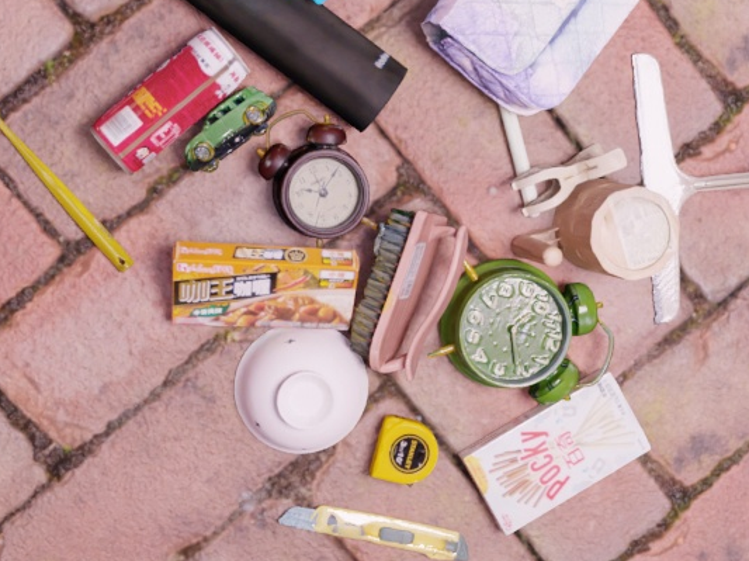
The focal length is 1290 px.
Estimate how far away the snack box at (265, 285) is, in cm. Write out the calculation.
Opposite edges: (172, 282), (356, 291)
Real size across the line of sight ≈ 15.6 cm
Size in pixels = √((356 - 172)² + (291 - 282)²) = 184 px
Distance from the camera = focal length × real size / size in pixels = 1290 × 15.6 / 184 = 109.4 cm
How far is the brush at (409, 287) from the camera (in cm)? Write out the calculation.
Opposite edges: (430, 213), (382, 374)
Real size across the line of sight ≈ 14.4 cm
Size in pixels = √((430 - 382)² + (374 - 213)²) = 168 px
Distance from the camera = focal length × real size / size in pixels = 1290 × 14.4 / 168 = 110.6 cm
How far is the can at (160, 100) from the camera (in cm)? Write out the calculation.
Opposite edges: (107, 153), (232, 46)
Real size across the line of sight ≈ 13.6 cm
Size in pixels = √((232 - 107)² + (153 - 46)²) = 165 px
Distance from the camera = focal length × real size / size in pixels = 1290 × 13.6 / 165 = 106.3 cm
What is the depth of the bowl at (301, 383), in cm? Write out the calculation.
Opposite edges: (234, 391), (369, 391)
Real size across the line of sight ≈ 11.5 cm
Size in pixels = 369 - 234 = 135 px
Distance from the camera = focal length × real size / size in pixels = 1290 × 11.5 / 135 = 109.9 cm
